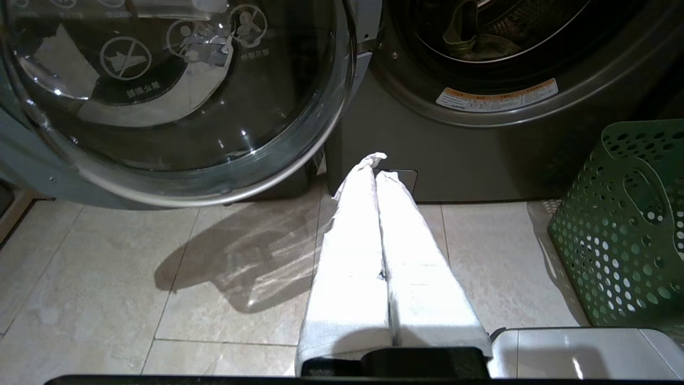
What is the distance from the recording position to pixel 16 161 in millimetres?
400

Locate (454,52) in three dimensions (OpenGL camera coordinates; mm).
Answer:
(244, 315, -747)

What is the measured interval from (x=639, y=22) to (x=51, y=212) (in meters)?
1.421

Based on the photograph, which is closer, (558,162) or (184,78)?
(184,78)

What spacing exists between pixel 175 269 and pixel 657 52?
3.596 feet

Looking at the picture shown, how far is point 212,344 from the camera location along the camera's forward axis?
754 millimetres

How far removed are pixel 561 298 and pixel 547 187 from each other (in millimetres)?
282

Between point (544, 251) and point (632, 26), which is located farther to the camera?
point (544, 251)

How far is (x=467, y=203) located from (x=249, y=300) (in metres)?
0.626

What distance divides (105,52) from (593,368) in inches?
29.42

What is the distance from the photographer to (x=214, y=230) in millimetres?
930

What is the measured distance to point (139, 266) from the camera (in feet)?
2.851

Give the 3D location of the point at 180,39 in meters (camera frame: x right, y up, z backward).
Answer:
(-0.188, 0.187, -0.407)

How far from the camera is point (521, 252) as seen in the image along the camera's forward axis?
87.5cm

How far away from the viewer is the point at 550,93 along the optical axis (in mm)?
706

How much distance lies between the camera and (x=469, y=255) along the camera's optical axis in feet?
2.868

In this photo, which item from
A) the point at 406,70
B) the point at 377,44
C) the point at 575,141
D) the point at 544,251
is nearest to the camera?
the point at 377,44

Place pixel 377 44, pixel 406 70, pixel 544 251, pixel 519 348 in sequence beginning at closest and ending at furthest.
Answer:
pixel 519 348, pixel 377 44, pixel 406 70, pixel 544 251

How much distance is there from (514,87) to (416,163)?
0.851ft

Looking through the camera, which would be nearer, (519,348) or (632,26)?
(519,348)

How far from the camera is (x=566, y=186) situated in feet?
2.981

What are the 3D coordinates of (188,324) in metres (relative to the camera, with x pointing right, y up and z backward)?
(-0.343, -0.282, -0.782)

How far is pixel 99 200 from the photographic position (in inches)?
19.02
